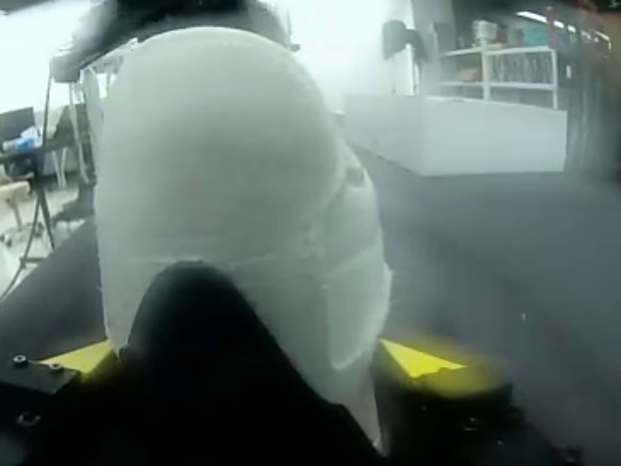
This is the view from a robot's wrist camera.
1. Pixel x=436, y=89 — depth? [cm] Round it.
476 centimetres.
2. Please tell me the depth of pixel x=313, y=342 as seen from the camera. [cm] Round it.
8 centimetres.
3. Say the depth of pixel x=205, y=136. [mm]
64 millimetres.
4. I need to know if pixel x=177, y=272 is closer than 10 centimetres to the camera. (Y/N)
Y.
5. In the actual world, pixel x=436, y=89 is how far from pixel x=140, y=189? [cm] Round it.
547 centimetres.
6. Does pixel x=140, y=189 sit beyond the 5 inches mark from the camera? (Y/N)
N.
